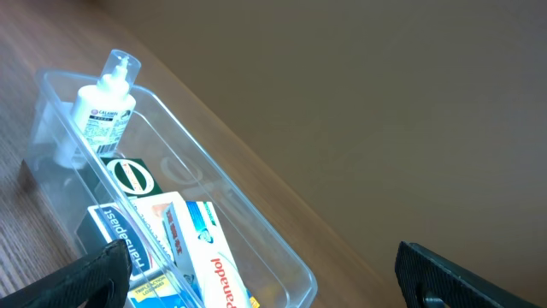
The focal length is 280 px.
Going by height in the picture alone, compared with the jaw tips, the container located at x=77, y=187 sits higher.
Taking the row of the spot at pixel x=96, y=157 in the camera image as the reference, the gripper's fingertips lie below it.
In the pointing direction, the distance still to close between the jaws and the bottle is 7.9 inches.
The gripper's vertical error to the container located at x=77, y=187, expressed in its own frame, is 2.3 inches down.
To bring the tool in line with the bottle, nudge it left.
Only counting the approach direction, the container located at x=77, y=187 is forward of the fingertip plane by 5.4 inches.
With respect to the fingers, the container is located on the left.
